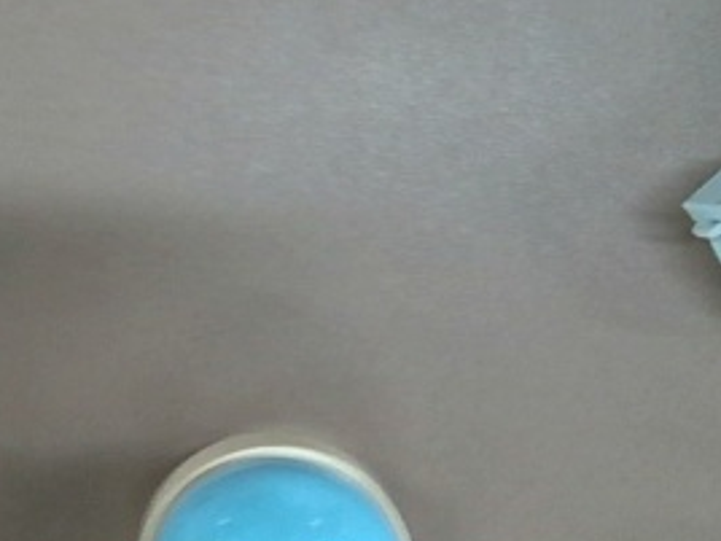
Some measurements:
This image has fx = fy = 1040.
Range to the surface at (x=698, y=493)? Use cm. -> 26.5
Range to the surface at (x=340, y=224)? Use cm. -> 24.5
Range to the surface at (x=340, y=281)? Use cm. -> 24.7
Range to the surface at (x=453, y=450)? Use cm. -> 25.5
Range to the surface at (x=68, y=480)? Use cm. -> 24.1
Range to the surface at (x=450, y=539)? Use cm. -> 25.7
How far is the surface at (x=135, y=119) from where the picture was taken? Use cm. -> 23.5
